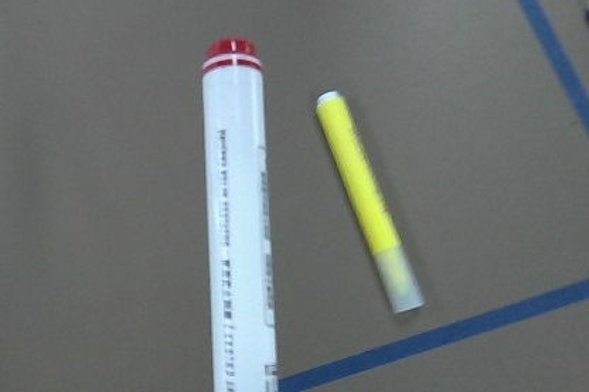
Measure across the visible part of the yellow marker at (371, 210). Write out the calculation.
Actual span ≈ 13.3 cm
Endpoints: (325, 93), (410, 309)
Span in the image = √((410 − 325)² + (309 − 93)²) = 232 px
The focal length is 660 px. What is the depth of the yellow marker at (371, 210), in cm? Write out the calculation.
Depth = focal length × actual span ÷ span in the image = 660 × 13.3 ÷ 232 = 37.8 cm
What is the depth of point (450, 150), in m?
0.37
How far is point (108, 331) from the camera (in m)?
0.39
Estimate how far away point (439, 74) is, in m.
0.38
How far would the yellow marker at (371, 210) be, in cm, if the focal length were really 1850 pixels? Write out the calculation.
Depth = focal length × actual span ÷ span in the image = 1850 × 13.3 ÷ 232 = 106.1 cm
